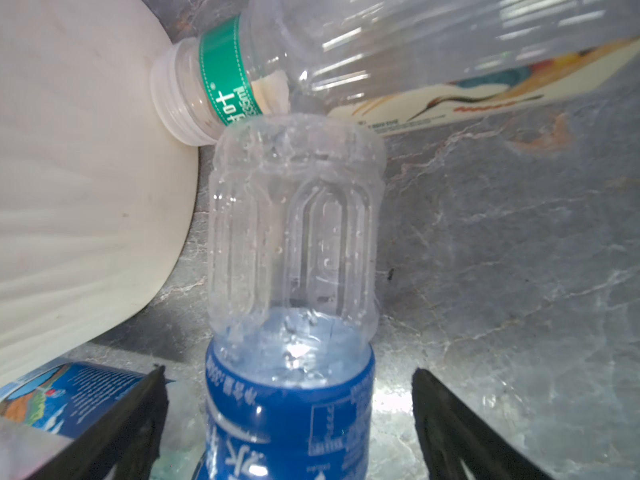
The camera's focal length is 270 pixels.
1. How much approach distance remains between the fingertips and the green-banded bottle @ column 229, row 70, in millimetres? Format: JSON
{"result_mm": 50}
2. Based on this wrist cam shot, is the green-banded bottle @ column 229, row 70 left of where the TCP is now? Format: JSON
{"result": true}
